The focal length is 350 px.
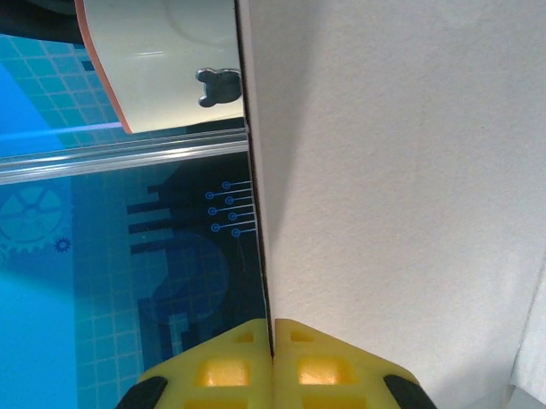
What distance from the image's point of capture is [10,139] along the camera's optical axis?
64.9cm

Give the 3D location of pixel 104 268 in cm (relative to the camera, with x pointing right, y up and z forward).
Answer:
(-32.3, -12.2, 65.9)

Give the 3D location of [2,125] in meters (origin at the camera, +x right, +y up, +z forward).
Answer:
(-0.482, 0.141, 0.613)

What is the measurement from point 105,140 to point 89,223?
0.566 feet

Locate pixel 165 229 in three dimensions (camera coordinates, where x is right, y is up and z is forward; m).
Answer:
(-0.217, -0.051, 0.703)

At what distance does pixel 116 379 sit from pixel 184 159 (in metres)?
0.444

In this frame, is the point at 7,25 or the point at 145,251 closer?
the point at 7,25

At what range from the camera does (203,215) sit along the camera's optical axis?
72.5 centimetres

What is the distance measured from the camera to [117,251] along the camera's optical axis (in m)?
0.674

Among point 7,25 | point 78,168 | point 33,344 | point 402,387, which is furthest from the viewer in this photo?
point 78,168

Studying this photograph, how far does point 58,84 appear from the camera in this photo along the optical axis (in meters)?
0.563

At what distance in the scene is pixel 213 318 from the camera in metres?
0.649

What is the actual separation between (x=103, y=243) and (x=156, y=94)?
1.665 feet

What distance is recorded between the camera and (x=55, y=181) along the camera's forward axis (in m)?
0.714

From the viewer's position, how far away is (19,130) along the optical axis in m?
0.633

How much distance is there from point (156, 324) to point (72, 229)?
0.254 metres

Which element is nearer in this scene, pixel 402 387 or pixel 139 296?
pixel 402 387

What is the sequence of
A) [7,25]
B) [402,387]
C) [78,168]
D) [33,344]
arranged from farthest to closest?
1. [78,168]
2. [33,344]
3. [7,25]
4. [402,387]

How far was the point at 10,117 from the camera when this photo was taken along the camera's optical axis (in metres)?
0.601

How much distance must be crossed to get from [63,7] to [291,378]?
0.313m

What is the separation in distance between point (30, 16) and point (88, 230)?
50.9 centimetres

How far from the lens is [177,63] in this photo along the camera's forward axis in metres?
0.242

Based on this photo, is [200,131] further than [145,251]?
Yes
